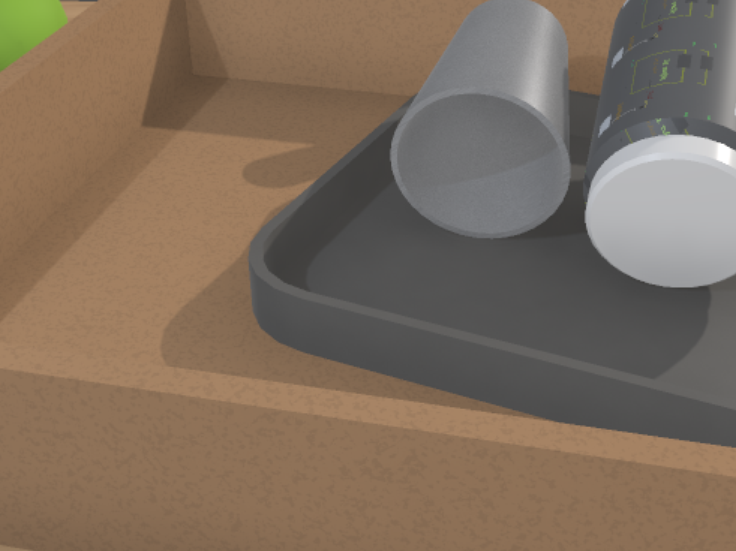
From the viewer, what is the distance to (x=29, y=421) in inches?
14.58

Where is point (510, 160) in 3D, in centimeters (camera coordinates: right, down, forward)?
(7.0, -5.6, 58.9)

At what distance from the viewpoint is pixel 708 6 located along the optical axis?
21.02 inches

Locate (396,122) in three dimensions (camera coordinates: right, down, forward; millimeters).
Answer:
(15, -78, 618)

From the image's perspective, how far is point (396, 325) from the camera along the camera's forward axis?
461mm

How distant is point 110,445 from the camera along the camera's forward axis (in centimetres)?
36.7

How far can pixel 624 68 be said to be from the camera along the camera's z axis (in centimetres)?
52.8

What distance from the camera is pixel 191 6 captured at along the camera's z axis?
71.8 cm

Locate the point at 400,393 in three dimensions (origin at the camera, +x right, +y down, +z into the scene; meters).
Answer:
(0.013, 0.046, 0.465)

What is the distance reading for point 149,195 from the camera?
608 mm

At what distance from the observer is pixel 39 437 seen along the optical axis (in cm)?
37.3

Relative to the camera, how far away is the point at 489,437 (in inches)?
12.95
